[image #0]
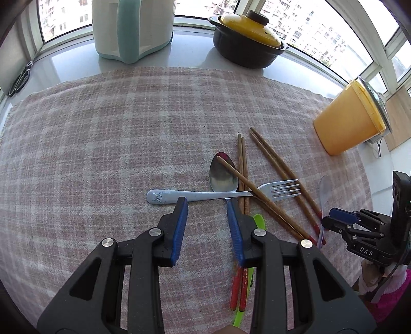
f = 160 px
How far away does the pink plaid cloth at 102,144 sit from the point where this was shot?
16.1 centimetres
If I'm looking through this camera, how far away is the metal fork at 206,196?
16.9 centimetres
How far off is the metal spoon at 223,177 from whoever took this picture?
17.8 centimetres
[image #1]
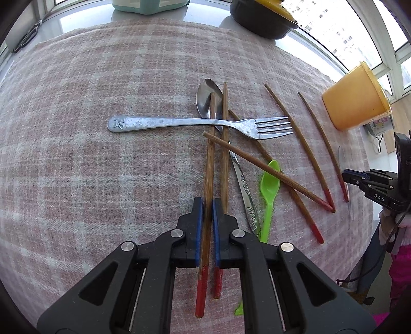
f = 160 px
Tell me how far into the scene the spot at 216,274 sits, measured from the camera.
11.6 centimetres
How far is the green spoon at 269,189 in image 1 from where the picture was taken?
14.9 centimetres
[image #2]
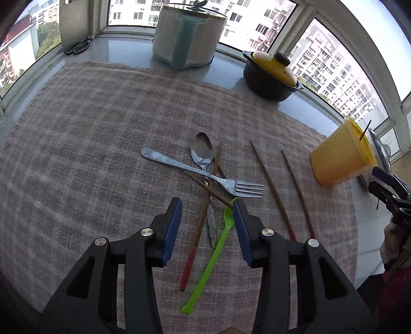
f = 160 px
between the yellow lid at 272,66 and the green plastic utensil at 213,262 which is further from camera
the yellow lid
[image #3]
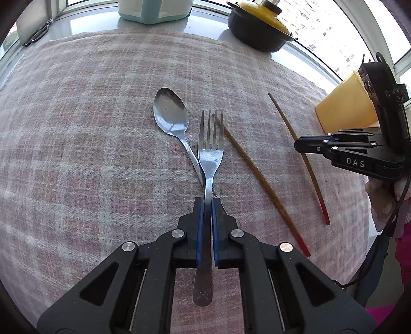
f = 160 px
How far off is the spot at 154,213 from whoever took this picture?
12.1 centimetres
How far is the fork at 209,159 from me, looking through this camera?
14.7 centimetres
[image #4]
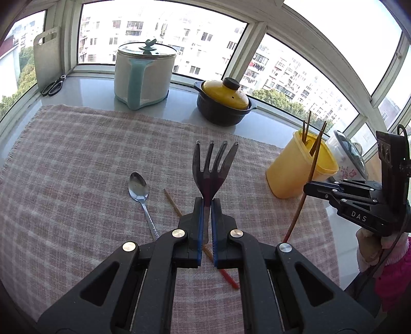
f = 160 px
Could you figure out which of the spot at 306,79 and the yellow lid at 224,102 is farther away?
the spot at 306,79
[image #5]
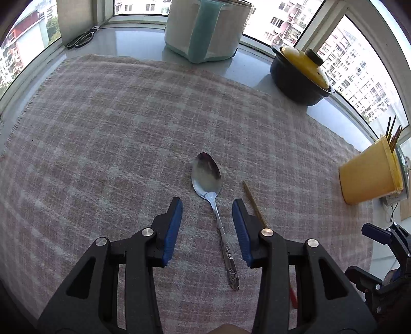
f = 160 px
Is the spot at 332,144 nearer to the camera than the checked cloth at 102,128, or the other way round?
the checked cloth at 102,128
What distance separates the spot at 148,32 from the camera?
30.6 centimetres
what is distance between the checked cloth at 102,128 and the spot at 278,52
35.1 centimetres
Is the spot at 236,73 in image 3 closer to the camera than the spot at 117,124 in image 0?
no
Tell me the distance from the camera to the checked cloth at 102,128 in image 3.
12.7 centimetres
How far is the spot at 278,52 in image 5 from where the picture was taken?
25.0 centimetres
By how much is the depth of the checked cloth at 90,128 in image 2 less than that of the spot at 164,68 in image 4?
14.2 centimetres
